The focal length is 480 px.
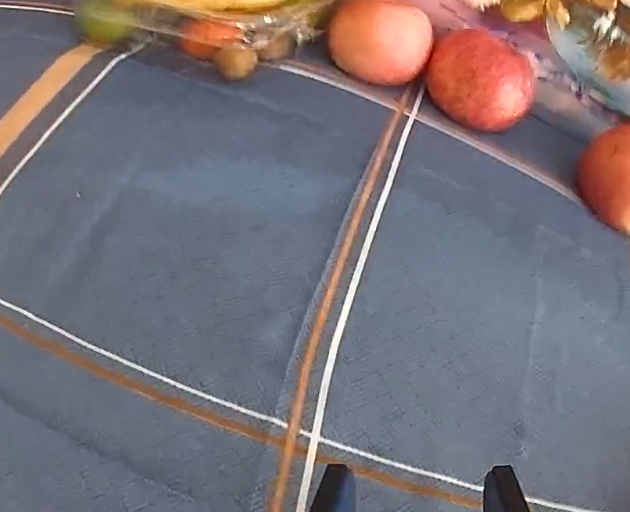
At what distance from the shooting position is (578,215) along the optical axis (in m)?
0.307

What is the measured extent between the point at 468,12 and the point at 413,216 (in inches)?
7.80

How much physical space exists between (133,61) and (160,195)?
126mm

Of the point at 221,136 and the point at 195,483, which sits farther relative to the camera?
the point at 221,136

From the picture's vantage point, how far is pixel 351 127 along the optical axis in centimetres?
29.7

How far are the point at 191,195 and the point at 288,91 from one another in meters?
0.106

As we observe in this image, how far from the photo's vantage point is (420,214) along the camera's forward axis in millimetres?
268

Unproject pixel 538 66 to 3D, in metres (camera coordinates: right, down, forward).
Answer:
(0.172, -0.165, 0.345)

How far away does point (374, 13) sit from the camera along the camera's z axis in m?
0.296

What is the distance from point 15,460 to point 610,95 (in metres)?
0.462

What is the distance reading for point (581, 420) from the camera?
21.8 centimetres

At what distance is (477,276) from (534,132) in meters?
0.177

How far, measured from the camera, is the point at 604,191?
0.296 metres

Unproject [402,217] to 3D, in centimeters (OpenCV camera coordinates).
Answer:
(4.8, -2.2, 26.4)

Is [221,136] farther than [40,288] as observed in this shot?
Yes

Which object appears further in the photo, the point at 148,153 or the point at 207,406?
the point at 148,153

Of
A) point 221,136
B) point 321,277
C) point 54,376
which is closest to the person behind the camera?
point 54,376

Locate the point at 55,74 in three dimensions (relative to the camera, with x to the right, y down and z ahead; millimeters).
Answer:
(-181, -130, 279)

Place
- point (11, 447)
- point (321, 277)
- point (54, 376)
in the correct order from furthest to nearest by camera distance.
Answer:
point (321, 277) → point (54, 376) → point (11, 447)

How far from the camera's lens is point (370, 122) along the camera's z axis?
30.3cm

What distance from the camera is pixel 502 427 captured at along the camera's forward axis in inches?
8.20

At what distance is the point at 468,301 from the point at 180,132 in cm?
18.8

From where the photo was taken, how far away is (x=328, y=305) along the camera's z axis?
0.746 feet
